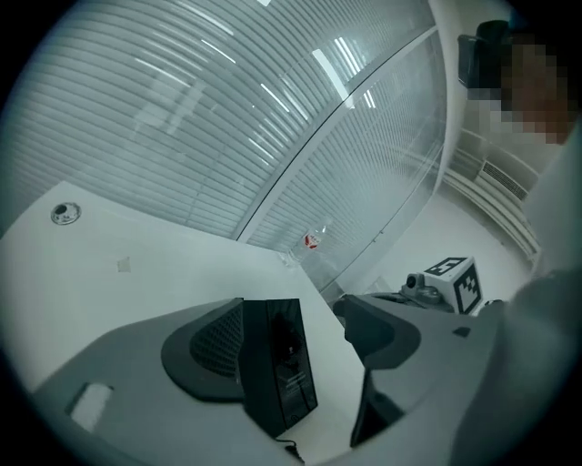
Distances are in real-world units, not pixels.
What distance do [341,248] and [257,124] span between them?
872mm

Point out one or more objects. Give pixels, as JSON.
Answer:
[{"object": "phone", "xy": [284, 369]}]

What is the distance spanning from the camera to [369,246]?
1.234m

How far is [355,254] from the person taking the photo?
3.845 ft

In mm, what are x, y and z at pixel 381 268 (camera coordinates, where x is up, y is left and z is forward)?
(-581, -1422, 1927)

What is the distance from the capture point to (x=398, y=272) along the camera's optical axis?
5.787ft

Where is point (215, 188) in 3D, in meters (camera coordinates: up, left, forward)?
(0.118, 0.209, 0.335)

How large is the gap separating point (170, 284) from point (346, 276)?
1.521m

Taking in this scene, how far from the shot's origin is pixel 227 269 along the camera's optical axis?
31.7 centimetres

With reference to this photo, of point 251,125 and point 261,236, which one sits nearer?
point 251,125

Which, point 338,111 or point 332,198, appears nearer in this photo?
point 338,111

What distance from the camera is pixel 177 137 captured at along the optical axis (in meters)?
0.213

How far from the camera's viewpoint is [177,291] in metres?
0.191

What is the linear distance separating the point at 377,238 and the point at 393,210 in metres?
0.321

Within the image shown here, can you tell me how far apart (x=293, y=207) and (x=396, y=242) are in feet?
7.213

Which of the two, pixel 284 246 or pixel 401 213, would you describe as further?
pixel 401 213

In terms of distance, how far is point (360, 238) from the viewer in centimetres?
101.0

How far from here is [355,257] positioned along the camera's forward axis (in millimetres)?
1218
